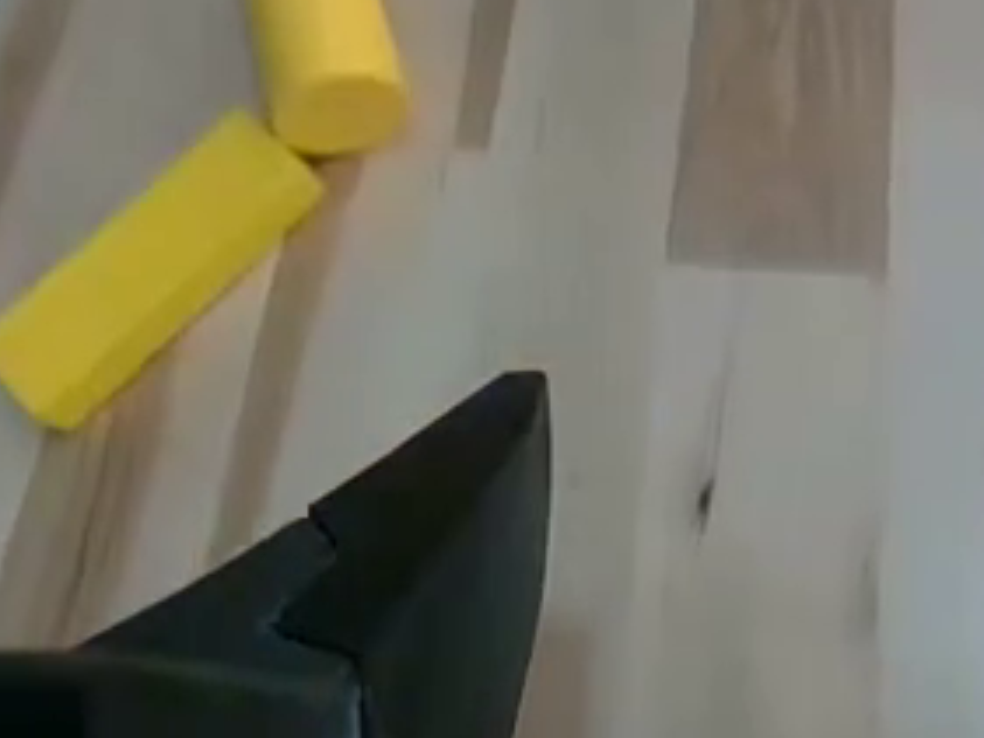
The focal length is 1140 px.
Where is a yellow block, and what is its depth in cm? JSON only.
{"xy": [141, 278], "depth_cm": 23.9}
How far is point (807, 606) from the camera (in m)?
0.209
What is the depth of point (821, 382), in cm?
22.7
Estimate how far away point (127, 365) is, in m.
0.240
